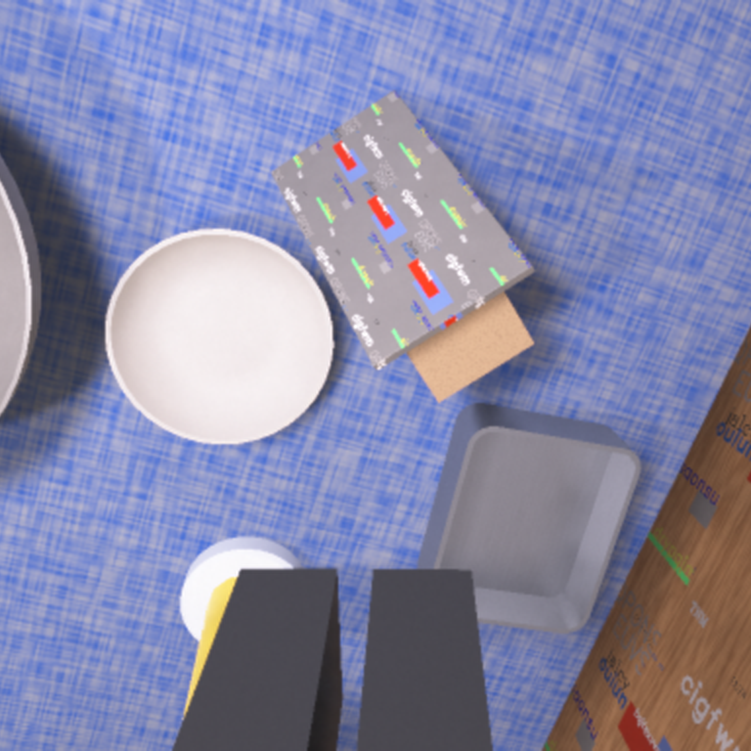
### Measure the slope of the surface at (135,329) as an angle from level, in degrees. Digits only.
40

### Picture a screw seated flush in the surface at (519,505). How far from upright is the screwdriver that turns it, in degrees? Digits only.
0

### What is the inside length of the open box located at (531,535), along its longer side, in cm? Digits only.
13.9

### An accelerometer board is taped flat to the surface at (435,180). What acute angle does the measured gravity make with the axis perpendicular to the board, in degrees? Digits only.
55

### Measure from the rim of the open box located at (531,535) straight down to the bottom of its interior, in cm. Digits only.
3.9

